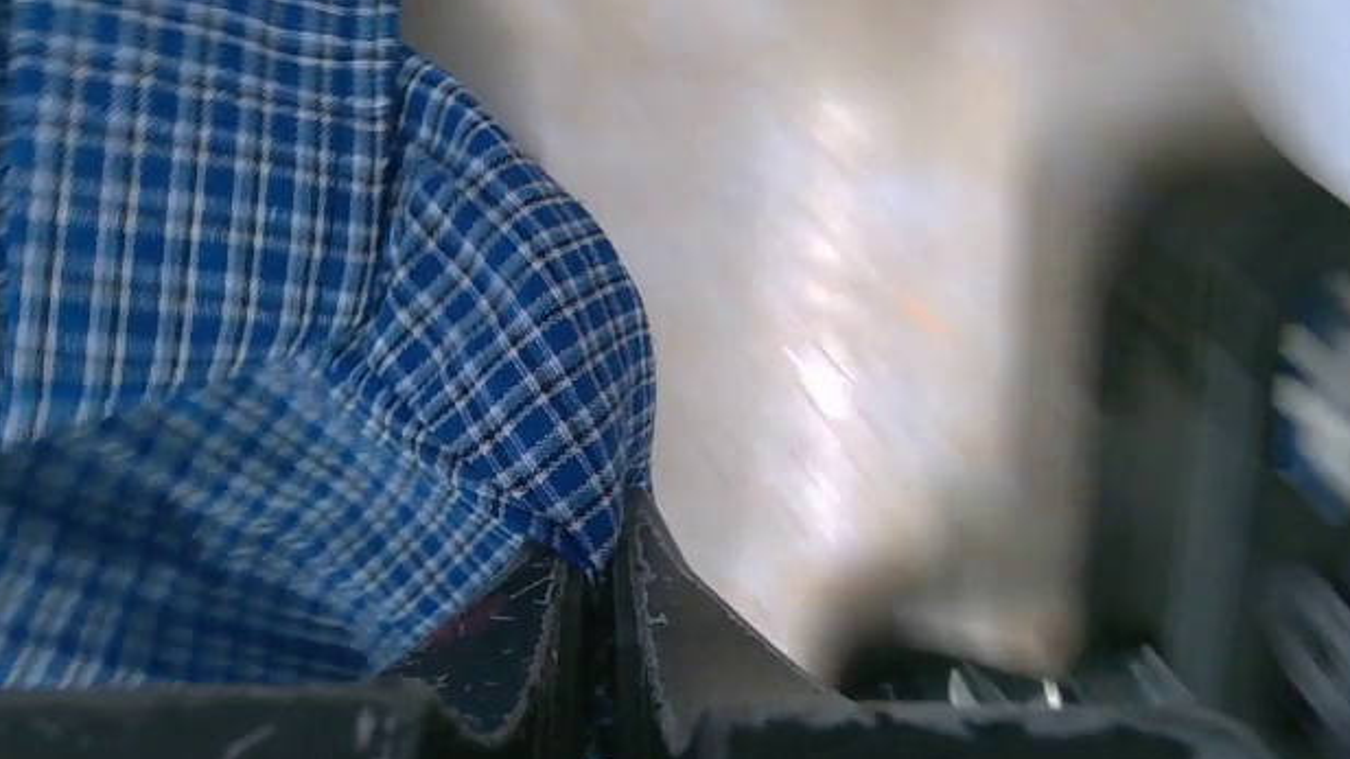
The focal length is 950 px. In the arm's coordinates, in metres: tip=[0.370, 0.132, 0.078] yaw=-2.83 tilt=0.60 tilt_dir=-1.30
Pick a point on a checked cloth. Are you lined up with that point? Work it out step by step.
Checked cloth: pixel (513, 357)
Spot straight below the gripper: (603, 400)
Gap right in the image ≈ -0.014 m
Gap up in the image ≈ 0.025 m
Image right, in the arm's axes = (cos(yaw), sin(yaw)) = (cos(-2.83), sin(-2.83)) = (-0.952, -0.307)
Image up, in the arm's axes = (-sin(yaw), cos(yaw)) = (0.307, -0.952)
Move = gap right × image right + gap up × image up = -0.014 × (-0.952, -0.307) + 0.025 × (0.307, -0.952) = (0.021, -0.020) m
New position = tip + move = (0.370, 0.132) + (0.021, -0.020) = (0.391, 0.112) m
Distance to move = √(0.021² + (-0.020)²) = 0.029 m
Lined up (within 0.02 m)? 0.029 ≥ 0.02, so no
